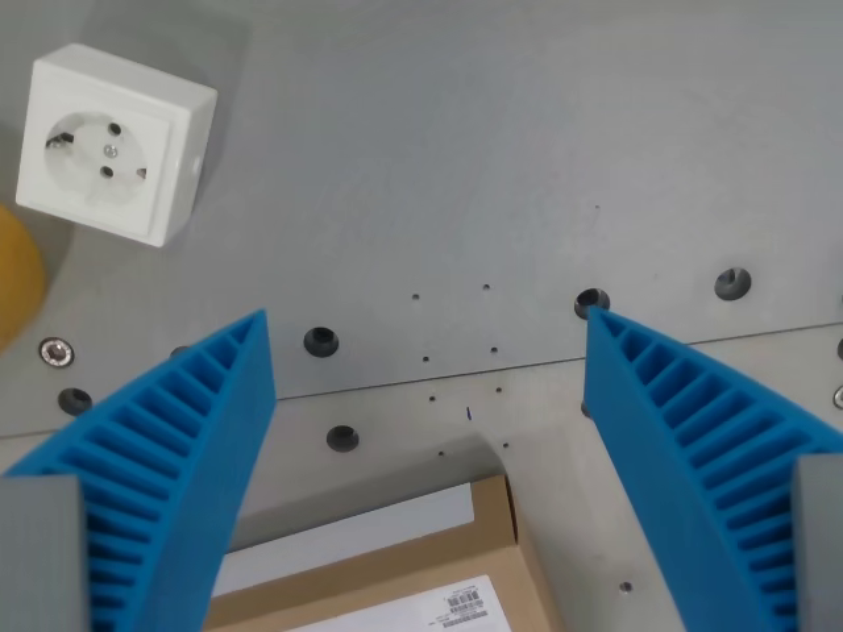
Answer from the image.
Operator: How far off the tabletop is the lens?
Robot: The camera is at 36.8 centimeters.
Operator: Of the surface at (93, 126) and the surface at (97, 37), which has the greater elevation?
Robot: The surface at (93, 126) is higher.
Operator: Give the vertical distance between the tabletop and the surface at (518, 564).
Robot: It's 6.4 centimeters up.
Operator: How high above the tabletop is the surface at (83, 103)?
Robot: Its height is 4.8 centimeters.
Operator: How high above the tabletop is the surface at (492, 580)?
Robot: Its height is 6.4 centimeters.
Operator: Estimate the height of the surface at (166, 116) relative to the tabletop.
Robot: Its height is 4.8 centimeters.
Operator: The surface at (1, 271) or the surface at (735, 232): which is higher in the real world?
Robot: The surface at (1, 271) is higher.
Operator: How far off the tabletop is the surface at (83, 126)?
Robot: It's 3.3 centimeters up.
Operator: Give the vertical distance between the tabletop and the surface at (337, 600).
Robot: Its height is 6.3 centimeters.
